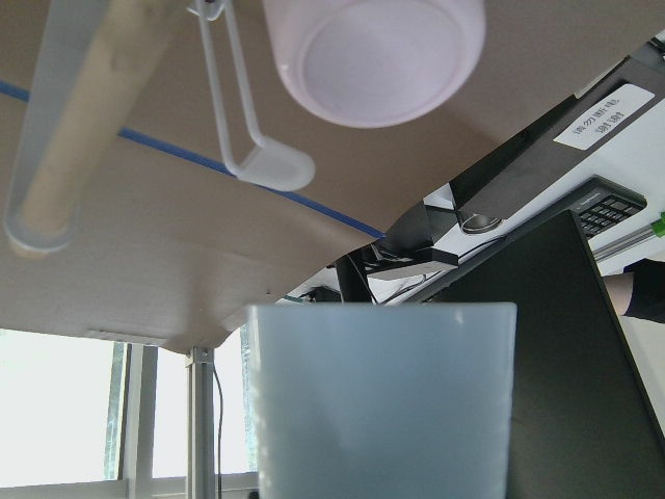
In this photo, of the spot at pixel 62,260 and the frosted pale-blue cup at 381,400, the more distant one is the spot at pixel 62,260.
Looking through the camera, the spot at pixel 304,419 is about 10.9 cm away.
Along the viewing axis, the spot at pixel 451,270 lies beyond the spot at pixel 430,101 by 71.8 cm.
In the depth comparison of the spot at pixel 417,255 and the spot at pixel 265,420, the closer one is the spot at pixel 265,420.
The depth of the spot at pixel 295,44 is 12.4 cm.
